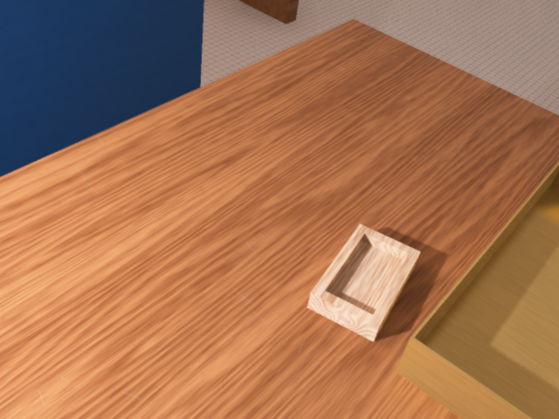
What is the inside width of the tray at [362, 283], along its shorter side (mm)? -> ~34 mm
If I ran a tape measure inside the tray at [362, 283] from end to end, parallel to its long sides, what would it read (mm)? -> ~64 mm
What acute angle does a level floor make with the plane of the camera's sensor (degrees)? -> ~48°
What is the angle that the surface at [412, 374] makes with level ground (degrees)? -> ~90°
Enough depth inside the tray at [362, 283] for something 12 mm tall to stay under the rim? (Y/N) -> N
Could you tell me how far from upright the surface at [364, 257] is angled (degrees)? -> ~90°
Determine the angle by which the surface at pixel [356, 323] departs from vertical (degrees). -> ~0°
